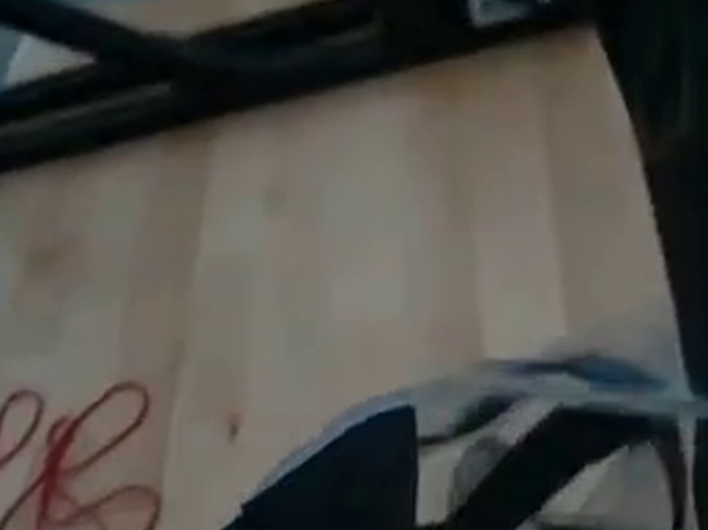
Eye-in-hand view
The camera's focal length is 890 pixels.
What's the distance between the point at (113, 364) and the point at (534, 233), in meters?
0.251
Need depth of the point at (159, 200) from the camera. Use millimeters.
599
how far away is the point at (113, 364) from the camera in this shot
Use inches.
20.8
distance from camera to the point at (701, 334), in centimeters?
11.7
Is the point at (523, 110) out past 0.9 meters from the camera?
No
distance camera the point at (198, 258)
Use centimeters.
55.5
